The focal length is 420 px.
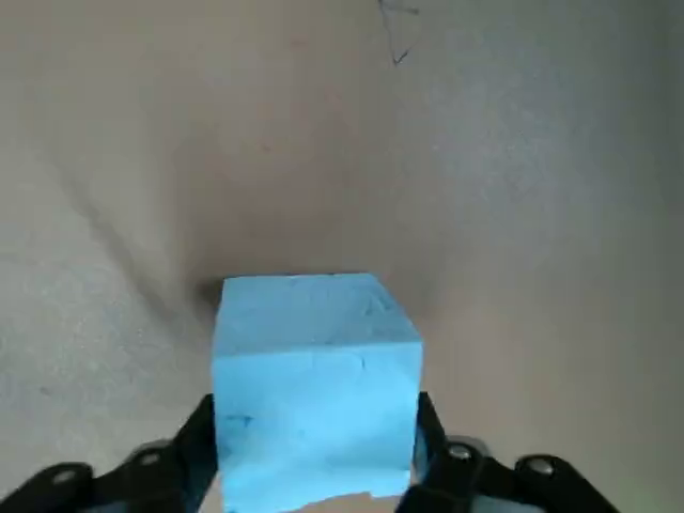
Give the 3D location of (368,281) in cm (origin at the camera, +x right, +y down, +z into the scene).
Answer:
(1.0, 0.9, 16.4)

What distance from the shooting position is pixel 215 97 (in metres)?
0.145

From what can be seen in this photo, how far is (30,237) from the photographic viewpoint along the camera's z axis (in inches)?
5.74

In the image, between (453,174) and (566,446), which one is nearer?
(453,174)

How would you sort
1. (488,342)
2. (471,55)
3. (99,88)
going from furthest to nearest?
(488,342), (471,55), (99,88)

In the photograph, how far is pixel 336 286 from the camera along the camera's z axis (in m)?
0.157

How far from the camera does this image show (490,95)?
0.544ft

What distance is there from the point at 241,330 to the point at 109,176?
77mm

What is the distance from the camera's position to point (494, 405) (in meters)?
0.213

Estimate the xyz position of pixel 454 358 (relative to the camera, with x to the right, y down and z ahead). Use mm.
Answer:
(54, 48, 199)

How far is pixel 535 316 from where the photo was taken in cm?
20.2

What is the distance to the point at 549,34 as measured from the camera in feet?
0.537

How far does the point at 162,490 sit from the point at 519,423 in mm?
191

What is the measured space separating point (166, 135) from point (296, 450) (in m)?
0.113

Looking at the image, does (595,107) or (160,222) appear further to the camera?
(595,107)

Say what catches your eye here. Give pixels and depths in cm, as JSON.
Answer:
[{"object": "blue foam block", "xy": [315, 422], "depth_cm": 11.6}]

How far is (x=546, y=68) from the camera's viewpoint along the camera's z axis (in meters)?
0.168

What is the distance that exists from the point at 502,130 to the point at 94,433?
21.2cm
